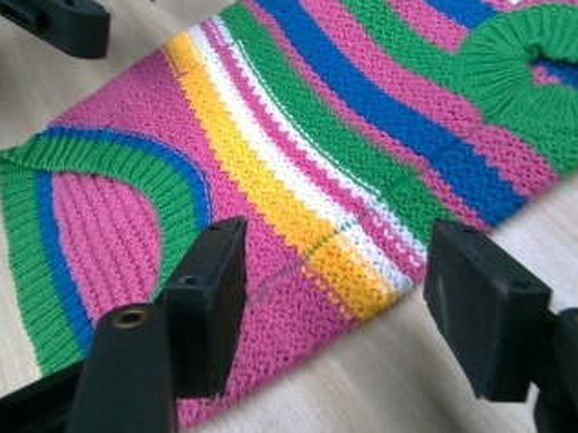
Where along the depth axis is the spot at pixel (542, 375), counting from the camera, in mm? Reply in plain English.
Seen from the camera, the spot at pixel (542, 375) lies at a depth of 64 mm.

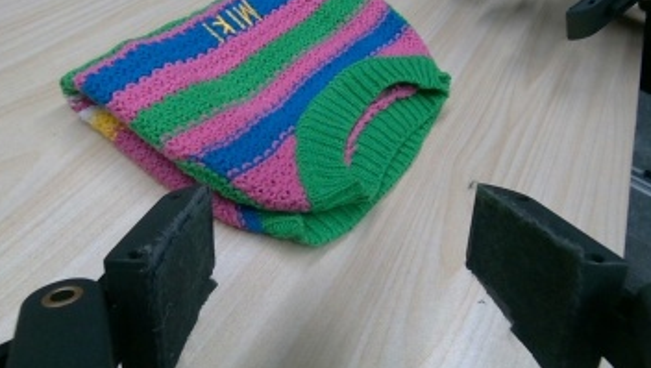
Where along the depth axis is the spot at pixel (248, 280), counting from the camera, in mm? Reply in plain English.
Seen from the camera, the spot at pixel (248, 280) lies at a depth of 148 mm.

